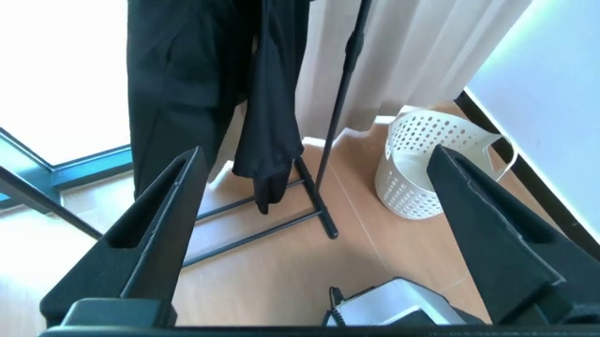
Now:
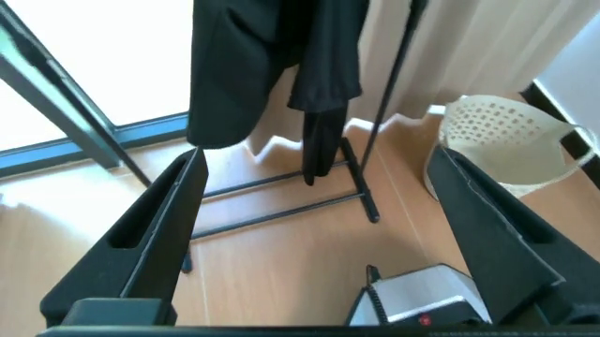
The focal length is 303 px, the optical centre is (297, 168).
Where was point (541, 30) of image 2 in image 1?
[464, 48]
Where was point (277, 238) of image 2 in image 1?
[240, 266]
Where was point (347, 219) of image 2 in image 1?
[307, 239]
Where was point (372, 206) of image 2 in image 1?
[330, 223]
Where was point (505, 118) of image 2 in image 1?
[442, 129]
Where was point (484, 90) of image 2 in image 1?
[421, 101]
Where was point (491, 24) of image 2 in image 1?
[422, 47]
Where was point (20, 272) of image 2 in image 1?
out of view
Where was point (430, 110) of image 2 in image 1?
[376, 121]
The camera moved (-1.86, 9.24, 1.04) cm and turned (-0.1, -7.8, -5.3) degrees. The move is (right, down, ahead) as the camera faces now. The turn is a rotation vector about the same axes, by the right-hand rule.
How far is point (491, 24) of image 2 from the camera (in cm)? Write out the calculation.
Same point in image 1: (422, 47)
Lens distortion: small
Without the rotation = (422, 47) rotated by (0.1, 7.8, 5.3) degrees = (485, 53)
Shift in y = 53 - 24 = 29 px
Pixels from centre = 53 - 168 = -115 px
Depth = (focal length · move down - pixels from centre · move ahead) / shift = (303 · 9.24 - (-115) · 1.04) / 29 = (2799.72 - (-119.6)) / 29 = 2919.32 / 29 = 100.7 cm
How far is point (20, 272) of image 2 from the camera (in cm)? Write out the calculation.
Same point in image 1: out of view, so can't triangulate
Estimated depth ≈ 113.5 cm
